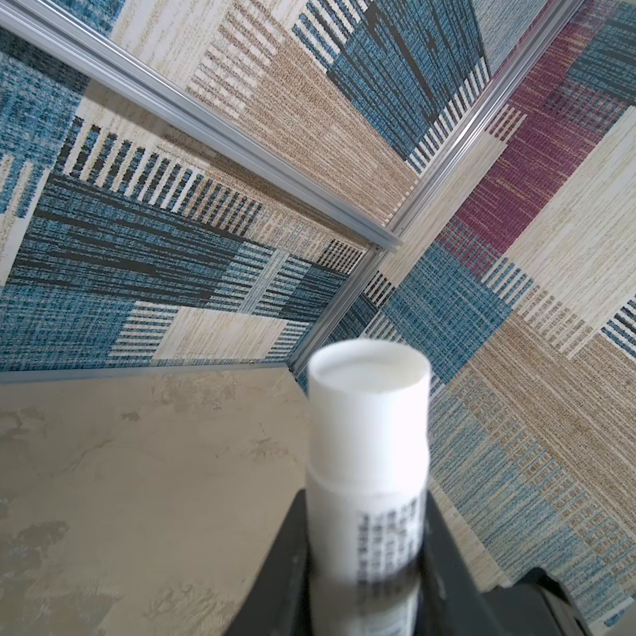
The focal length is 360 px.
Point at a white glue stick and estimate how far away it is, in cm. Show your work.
Position in the image: (380, 568)
Edges: (306, 487), (425, 488)
Size in pixels = √((425 − 306)² + (488 − 487)²) = 119 px
Physical size ≈ 2.3 cm
Distance = focal length × physical size / size in pixels = 360 × 2.3 / 119 = 7.0 cm
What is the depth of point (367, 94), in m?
0.534
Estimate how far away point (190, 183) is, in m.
0.466
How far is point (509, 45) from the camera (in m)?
0.659
